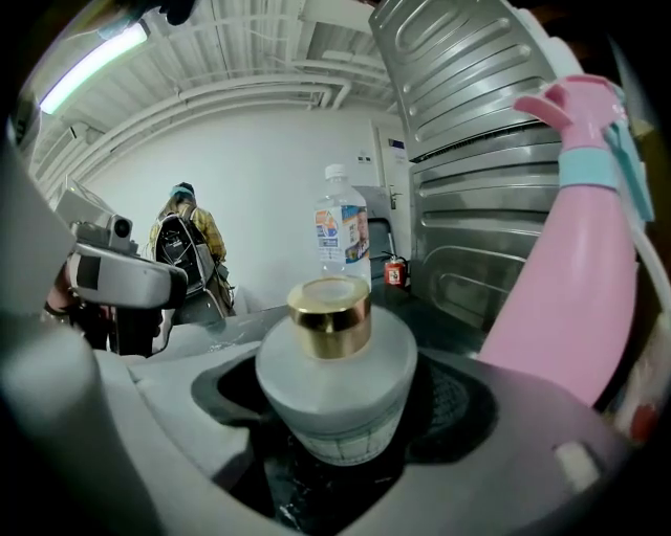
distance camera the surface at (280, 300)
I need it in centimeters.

188 cm

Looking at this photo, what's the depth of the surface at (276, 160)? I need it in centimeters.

154 cm

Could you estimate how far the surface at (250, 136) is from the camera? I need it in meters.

1.38 m

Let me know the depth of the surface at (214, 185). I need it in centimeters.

139 cm

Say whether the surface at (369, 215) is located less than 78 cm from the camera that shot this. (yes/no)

No

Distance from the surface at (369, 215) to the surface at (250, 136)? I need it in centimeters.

170 cm

